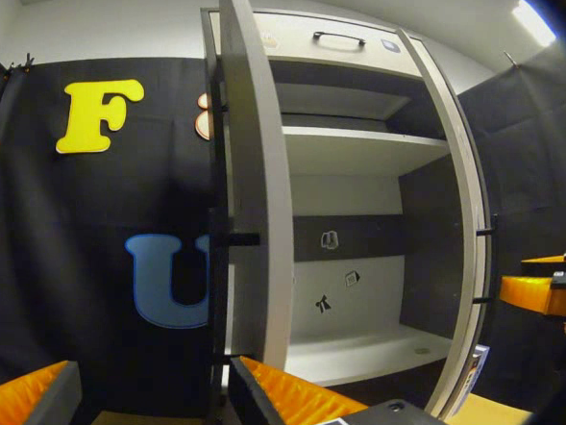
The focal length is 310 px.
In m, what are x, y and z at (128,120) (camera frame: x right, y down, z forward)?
(-0.500, -0.366, 0.905)

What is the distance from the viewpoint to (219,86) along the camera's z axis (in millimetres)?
500

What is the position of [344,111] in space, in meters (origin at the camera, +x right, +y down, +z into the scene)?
(0.186, -0.296, 0.786)

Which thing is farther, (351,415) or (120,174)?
(120,174)

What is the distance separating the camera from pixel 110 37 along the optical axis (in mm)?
1147

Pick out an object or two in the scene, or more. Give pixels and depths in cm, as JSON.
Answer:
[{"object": "handle", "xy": [339, 38], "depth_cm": 55.8}]

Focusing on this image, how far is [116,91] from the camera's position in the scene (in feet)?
2.991

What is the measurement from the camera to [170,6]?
4.315 feet

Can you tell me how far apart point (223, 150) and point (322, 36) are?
370 mm

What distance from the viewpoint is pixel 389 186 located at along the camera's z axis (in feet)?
2.676

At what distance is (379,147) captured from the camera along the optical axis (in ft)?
1.915

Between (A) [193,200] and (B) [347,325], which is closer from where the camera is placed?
(B) [347,325]

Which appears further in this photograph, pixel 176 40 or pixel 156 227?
pixel 176 40

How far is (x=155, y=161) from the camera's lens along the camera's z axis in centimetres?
91.4

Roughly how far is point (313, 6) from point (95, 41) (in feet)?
4.918

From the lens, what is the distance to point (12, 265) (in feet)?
2.073

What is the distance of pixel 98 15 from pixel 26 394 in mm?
1912

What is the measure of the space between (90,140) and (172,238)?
1.517 feet
